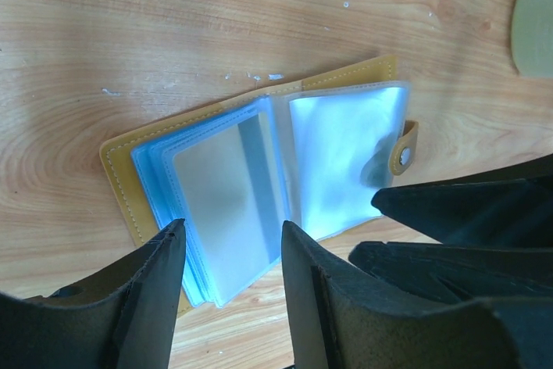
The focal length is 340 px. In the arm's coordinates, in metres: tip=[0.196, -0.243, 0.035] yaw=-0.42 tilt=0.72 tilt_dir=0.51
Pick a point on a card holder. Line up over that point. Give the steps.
Card holder: pixel (155, 158)
Going straight down, the gripper lands at: (220, 215)
Gap right in the image: about -0.029 m
Gap up in the image: about 0.030 m
Image right, in the arm's axes = (cos(yaw), sin(yaw)) = (cos(-0.42), sin(-0.42)) = (0.913, -0.408)
Image up, in the arm's axes = (-sin(yaw), cos(yaw)) = (0.408, 0.913)
Move = gap right * image right + gap up * image up = -0.029 * (0.913, -0.408) + 0.030 * (0.408, 0.913) = (-0.014, 0.039) m
Target = tip + move = (0.196, -0.243) + (-0.014, 0.039) = (0.182, -0.204) m
Distance to move = sqrt((-0.014)^2 + 0.039^2) = 0.041 m
Lined up before the move (within 0.02 m)? 0.041 >= 0.02, so no
